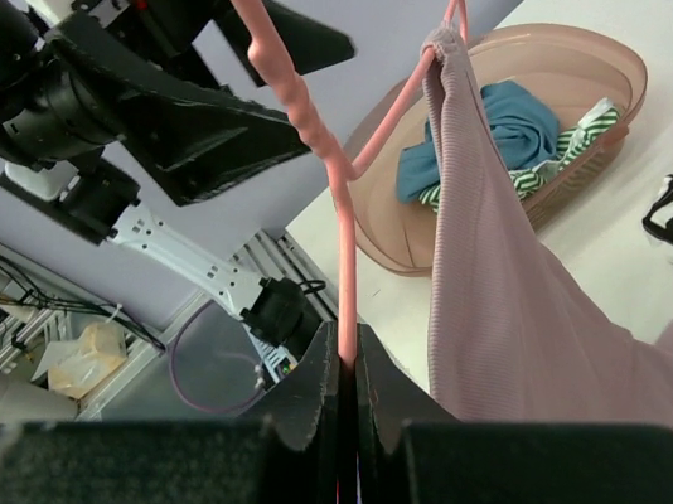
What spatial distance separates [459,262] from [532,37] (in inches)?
26.68

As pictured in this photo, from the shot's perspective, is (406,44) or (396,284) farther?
(406,44)

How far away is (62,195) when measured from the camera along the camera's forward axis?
0.560m

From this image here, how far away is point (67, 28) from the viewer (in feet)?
0.707

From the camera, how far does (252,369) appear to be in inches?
31.51

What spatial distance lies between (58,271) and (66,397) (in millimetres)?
310

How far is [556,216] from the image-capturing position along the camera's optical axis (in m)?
0.653

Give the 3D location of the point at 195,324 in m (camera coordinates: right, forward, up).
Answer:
(-0.265, 0.941, -0.138)

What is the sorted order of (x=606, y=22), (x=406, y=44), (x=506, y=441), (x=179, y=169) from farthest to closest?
(x=406, y=44), (x=606, y=22), (x=179, y=169), (x=506, y=441)

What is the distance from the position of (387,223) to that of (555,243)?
24.3 cm

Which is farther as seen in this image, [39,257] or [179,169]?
[39,257]

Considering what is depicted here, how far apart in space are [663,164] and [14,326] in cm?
148.1

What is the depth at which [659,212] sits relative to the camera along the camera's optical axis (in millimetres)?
546

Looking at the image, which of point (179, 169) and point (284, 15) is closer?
point (179, 169)

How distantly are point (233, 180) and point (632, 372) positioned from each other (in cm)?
45.1

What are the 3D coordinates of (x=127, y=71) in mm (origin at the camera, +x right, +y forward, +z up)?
(-94, 226, 81)

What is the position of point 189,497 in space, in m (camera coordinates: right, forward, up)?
(-0.009, 0.031, -0.015)

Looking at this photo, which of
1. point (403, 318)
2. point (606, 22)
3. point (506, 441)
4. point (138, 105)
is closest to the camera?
point (506, 441)

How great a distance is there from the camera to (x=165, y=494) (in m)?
0.031

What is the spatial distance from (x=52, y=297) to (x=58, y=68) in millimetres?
663

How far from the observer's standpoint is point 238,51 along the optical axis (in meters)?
0.323

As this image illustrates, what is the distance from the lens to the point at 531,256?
216mm

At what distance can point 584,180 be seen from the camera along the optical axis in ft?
2.025
